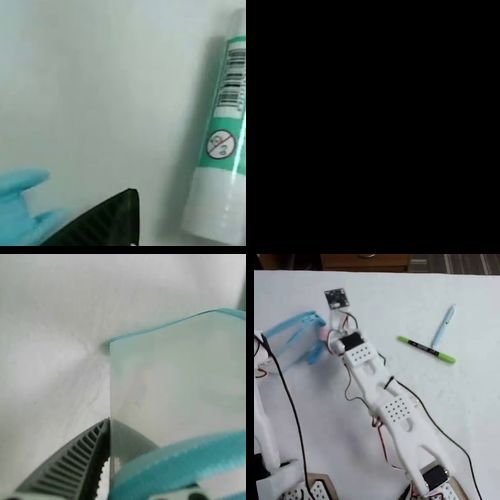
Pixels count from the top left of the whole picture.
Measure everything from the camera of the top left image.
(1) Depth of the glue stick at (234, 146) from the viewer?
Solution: 14.4 centimeters
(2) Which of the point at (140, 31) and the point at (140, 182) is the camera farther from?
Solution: the point at (140, 31)
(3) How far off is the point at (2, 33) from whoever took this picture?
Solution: 19.9 centimeters
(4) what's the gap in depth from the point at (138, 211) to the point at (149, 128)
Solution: 3.8 centimeters
